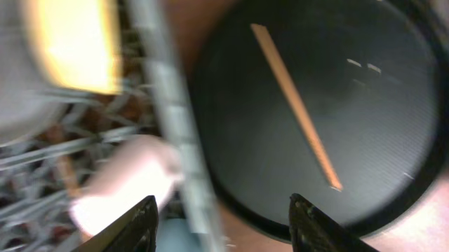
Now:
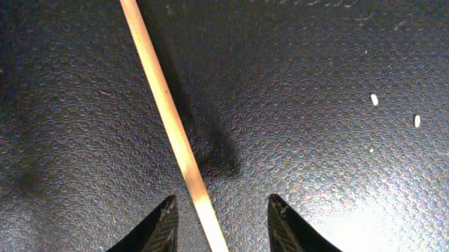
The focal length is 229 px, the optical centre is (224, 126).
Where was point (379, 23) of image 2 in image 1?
[349, 37]
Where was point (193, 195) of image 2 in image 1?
[295, 108]
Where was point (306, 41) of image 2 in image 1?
[324, 48]
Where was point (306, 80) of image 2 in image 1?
[327, 61]
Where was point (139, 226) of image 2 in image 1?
on the gripper
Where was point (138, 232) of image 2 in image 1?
on the gripper
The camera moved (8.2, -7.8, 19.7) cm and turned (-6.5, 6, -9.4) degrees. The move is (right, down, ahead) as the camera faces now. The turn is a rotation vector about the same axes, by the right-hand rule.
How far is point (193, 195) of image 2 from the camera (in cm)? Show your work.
Match in image 1: (295, 108)
Lens distortion: small
Without the rotation = (295, 108) rotated by (6.5, -6, 9.4) degrees = (274, 92)
Shift in y = 92 - 195 = -103 px
Pixels from centre = 92 - 126 = -34 px
Depth = (focal length * move down - pixels from centre * move ahead) / shift = (229 * (-7.8) - (-34) * 19.7) / (-103) = (-1786.2 - (-669.8)) / (-103) = -1116.4 / (-103) = 10.8 cm
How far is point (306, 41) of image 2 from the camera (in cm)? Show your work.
Match in image 1: (324, 48)
Lens distortion: small
Without the rotation = (324, 48) rotated by (6.5, -6, 9.4) degrees = (313, 38)
Shift in x = 313 - 306 = 7 px, too small to triangulate
Depth ≈ 10.4 cm
